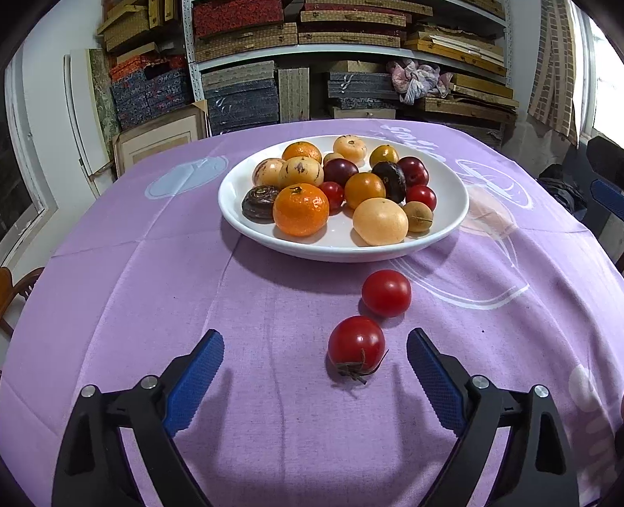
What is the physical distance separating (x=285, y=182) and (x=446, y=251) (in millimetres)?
160

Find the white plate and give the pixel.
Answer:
(451, 215)

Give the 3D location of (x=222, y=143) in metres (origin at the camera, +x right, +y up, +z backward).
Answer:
(-0.206, 0.255, -0.503)

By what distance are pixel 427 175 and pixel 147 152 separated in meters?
1.423

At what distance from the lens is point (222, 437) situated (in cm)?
10.0

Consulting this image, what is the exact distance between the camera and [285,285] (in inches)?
7.12

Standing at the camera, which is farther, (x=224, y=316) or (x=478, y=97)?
(x=478, y=97)

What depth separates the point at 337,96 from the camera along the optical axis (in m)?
1.100

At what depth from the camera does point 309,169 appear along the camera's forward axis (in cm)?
21.6

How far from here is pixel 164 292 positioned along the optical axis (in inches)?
7.11

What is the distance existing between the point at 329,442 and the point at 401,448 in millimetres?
38

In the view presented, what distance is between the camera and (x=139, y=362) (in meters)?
0.132

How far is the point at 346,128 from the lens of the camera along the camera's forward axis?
1.689 feet

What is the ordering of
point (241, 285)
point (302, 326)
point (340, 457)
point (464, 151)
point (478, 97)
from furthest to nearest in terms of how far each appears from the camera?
point (478, 97) → point (464, 151) → point (241, 285) → point (302, 326) → point (340, 457)

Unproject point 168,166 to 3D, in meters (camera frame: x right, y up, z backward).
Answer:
(-0.309, 0.191, -0.442)

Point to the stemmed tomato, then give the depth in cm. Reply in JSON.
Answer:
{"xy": [355, 345], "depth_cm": 11.4}

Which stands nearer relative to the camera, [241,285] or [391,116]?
[241,285]

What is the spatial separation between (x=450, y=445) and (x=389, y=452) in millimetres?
35

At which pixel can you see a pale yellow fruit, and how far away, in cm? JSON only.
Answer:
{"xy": [379, 221], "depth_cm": 17.5}

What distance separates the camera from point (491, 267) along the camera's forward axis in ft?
0.581

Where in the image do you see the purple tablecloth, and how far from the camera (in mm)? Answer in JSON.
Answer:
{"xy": [115, 294], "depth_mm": 180}
